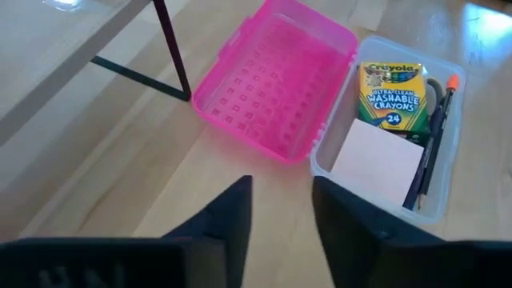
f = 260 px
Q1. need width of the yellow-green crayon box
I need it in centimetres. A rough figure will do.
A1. around 7 cm

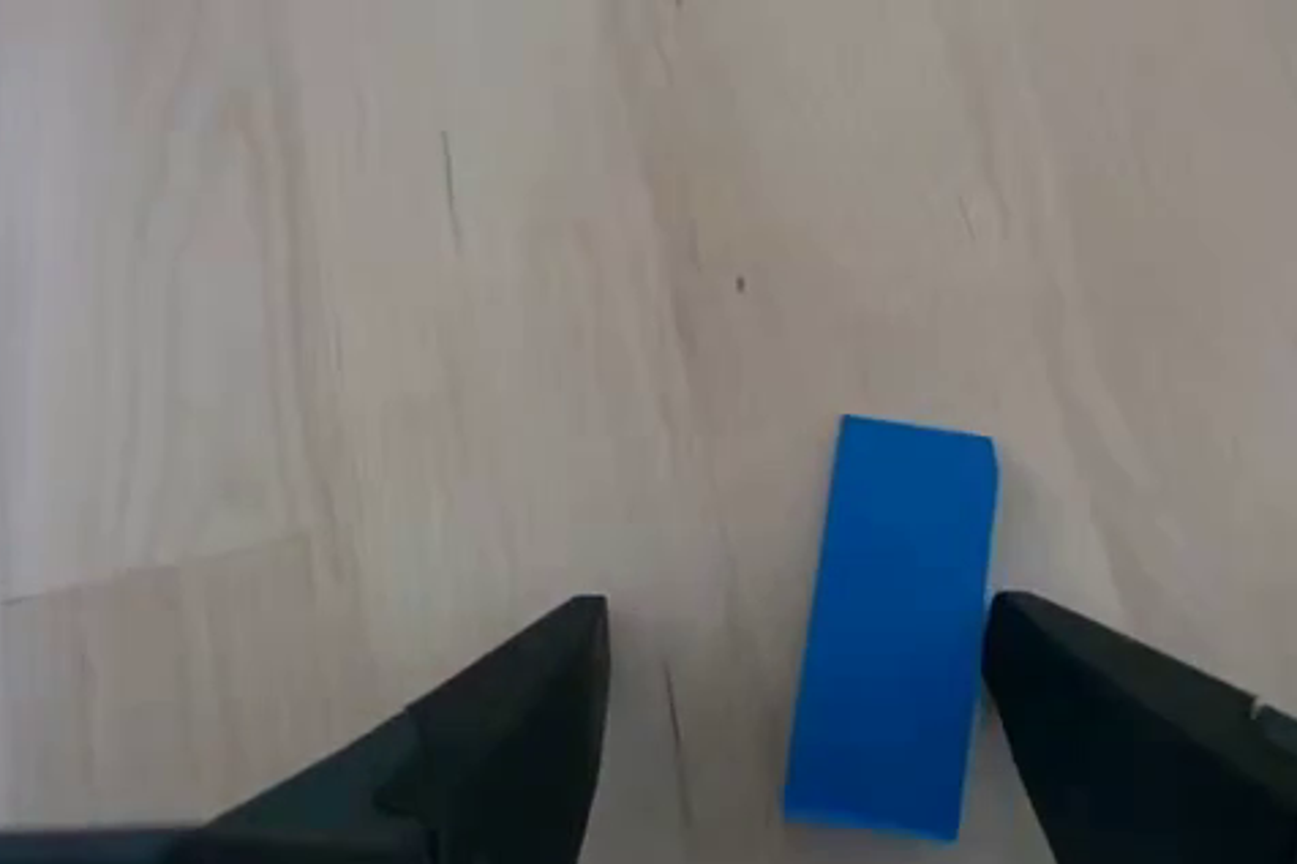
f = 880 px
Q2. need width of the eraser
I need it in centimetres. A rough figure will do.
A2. around 2 cm

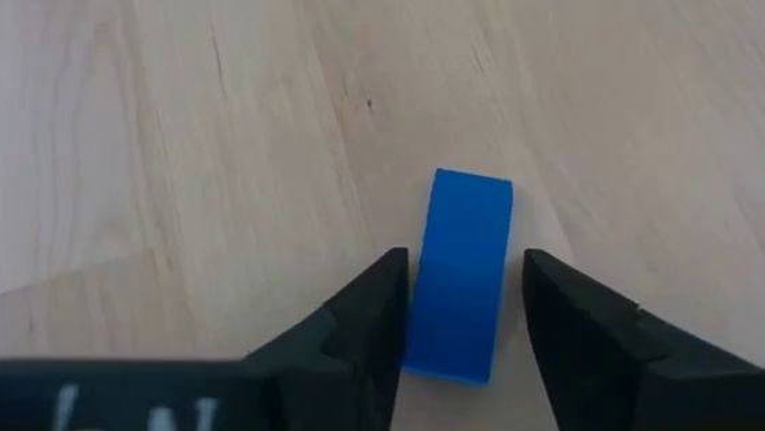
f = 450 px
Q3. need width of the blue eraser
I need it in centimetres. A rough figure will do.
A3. around 2 cm

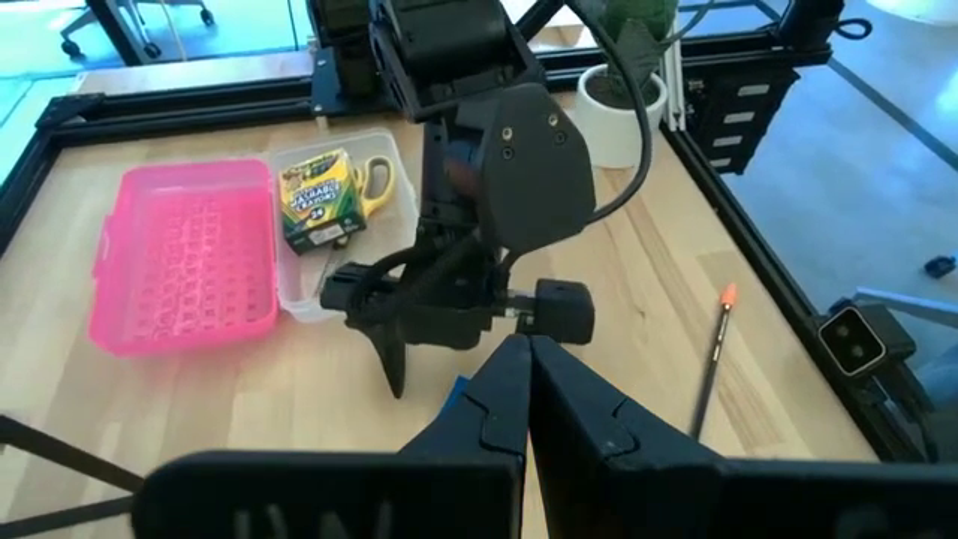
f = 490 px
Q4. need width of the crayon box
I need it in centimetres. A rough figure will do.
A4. around 8 cm

